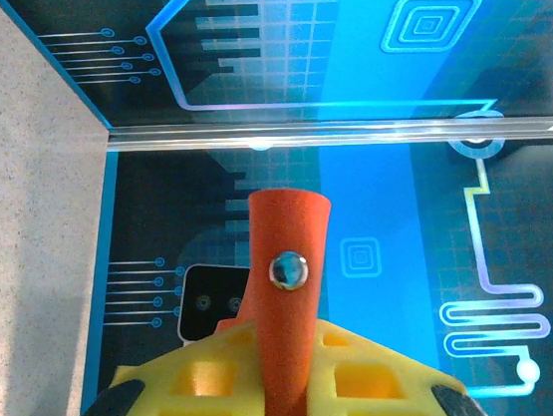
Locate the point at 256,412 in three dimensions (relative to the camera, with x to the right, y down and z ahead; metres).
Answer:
(-0.003, 0.030, 0.057)

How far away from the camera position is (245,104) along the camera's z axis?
72.4cm

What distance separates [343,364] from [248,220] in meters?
0.703

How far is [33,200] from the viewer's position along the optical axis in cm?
49.8

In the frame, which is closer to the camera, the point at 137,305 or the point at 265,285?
the point at 265,285

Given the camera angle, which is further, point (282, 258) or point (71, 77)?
point (71, 77)

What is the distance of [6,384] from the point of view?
0.440m

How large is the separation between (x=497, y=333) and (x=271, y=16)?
67.2 cm

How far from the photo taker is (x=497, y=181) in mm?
792

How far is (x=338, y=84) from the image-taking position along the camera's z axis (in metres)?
0.674

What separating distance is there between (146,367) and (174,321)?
0.694 m

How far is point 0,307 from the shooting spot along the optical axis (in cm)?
43.3

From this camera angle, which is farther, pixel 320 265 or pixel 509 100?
pixel 509 100

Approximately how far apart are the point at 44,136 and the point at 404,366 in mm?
583

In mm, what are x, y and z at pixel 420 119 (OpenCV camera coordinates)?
(301, -185, 798)

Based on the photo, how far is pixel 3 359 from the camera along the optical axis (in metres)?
0.437

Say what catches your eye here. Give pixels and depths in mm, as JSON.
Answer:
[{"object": "walls", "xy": [381, 140], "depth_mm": 801}, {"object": "silvery snap", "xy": [288, 270], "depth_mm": 64}]

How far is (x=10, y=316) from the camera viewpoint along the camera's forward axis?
0.450 m
